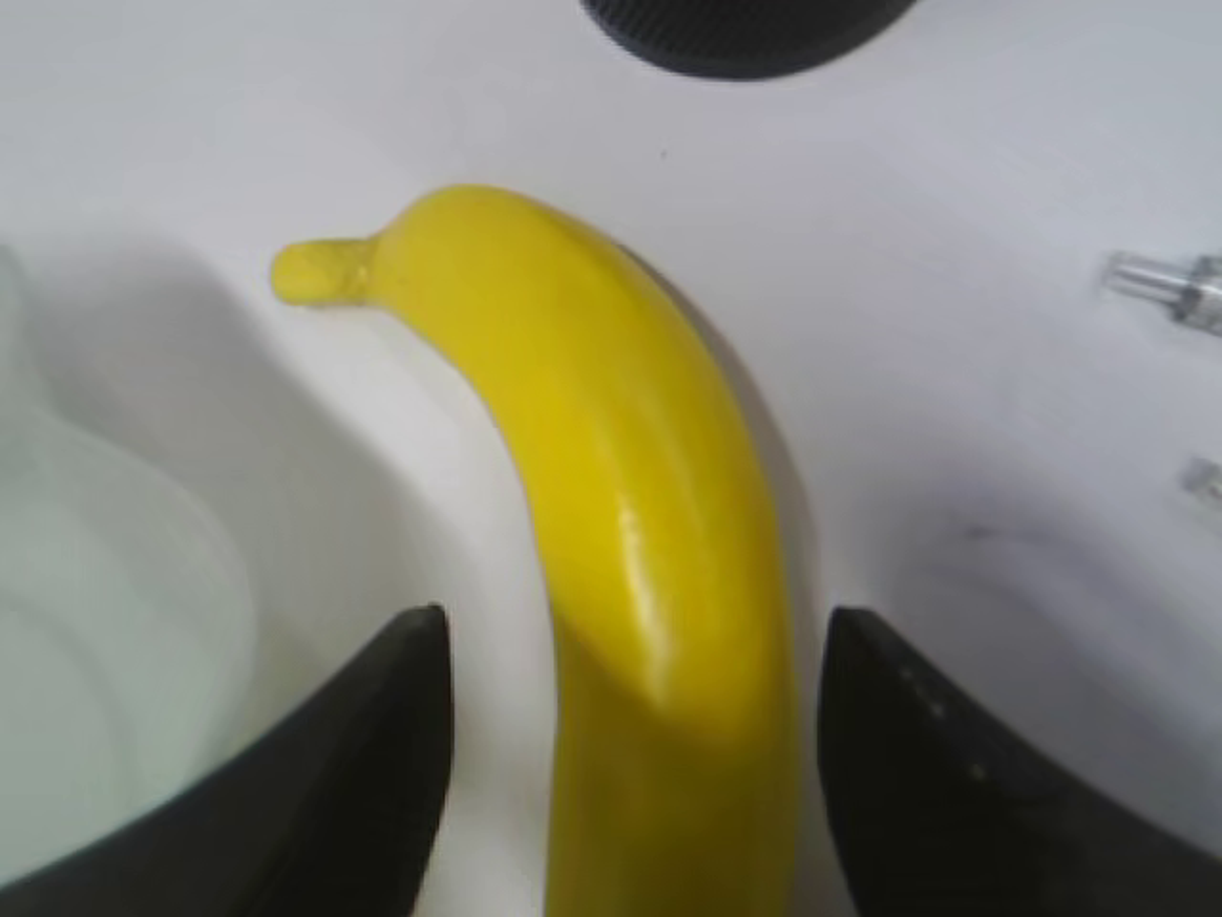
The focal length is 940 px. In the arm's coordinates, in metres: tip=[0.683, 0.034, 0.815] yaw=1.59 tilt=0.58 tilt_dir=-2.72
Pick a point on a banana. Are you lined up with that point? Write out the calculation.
Banana: pixel (650, 533)
Where the gripper would land: (632, 700)
Error right in the picture: about 0.002 m
Error up in the picture: about 0.021 m
Picture right, in the arm's axes = (cos(yaw), sin(yaw)) = (cos(1.59), sin(1.59)) = (-0.019, 1.000)
Picture up, in the arm's axes = (-sin(yaw), cos(yaw)) = (-1.000, -0.019)
Move = error right * picture right + error up * picture up = 0.002 * (-0.019, 1.000) + 0.021 * (-1.000, -0.019) = (-0.021, 0.002) m
New position = tip + move = (0.683, 0.034) + (-0.021, 0.002) = (0.662, 0.036) m
Length of the move = sqrt((-0.021)^2 + 0.002^2) = 0.021 m
Lined up (within 0.02 m)? 0.021 >= 0.02, so no
